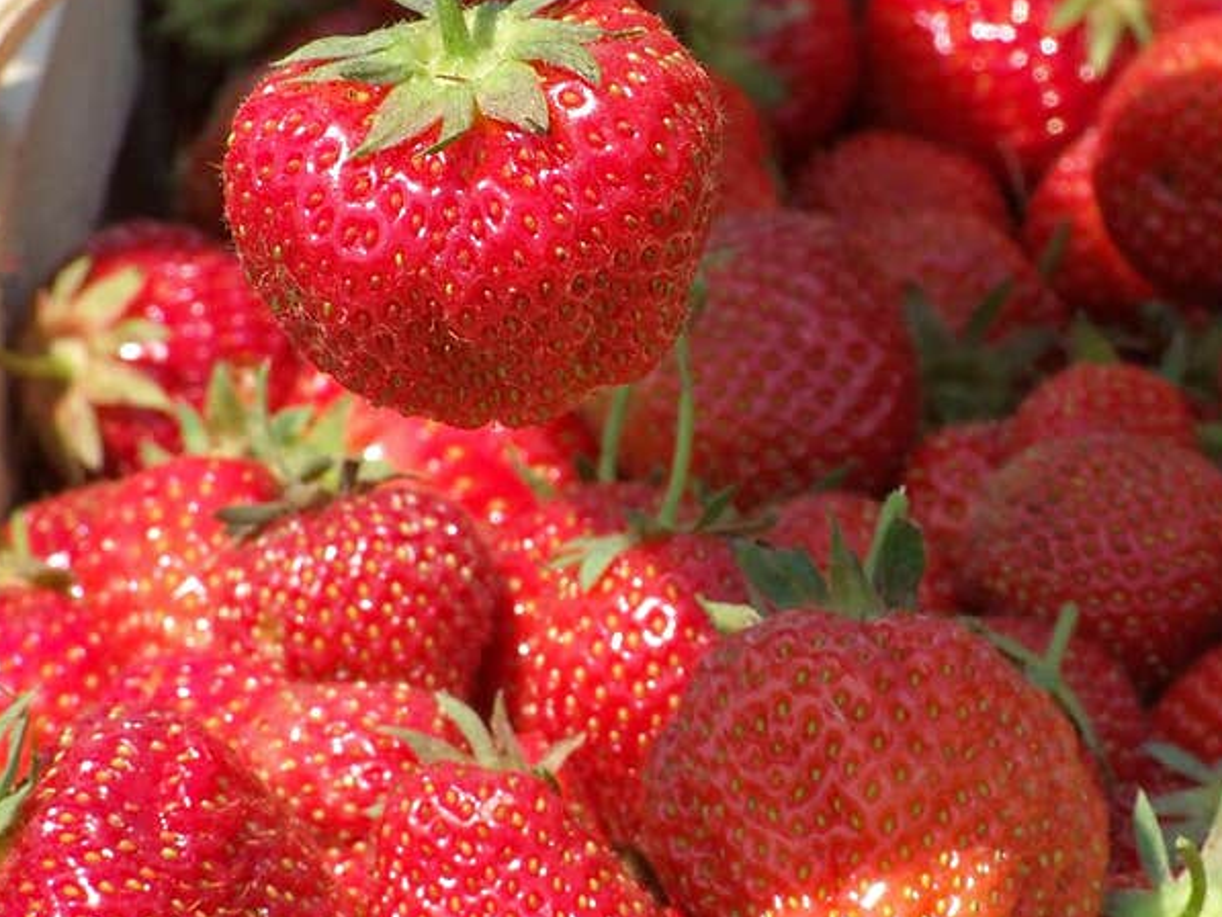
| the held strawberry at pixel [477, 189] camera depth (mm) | 395 |
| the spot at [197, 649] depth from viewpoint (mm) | 497 |
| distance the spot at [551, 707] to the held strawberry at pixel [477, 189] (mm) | 104 |
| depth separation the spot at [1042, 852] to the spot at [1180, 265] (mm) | 130 |
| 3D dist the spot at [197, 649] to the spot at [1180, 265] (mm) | 133 |
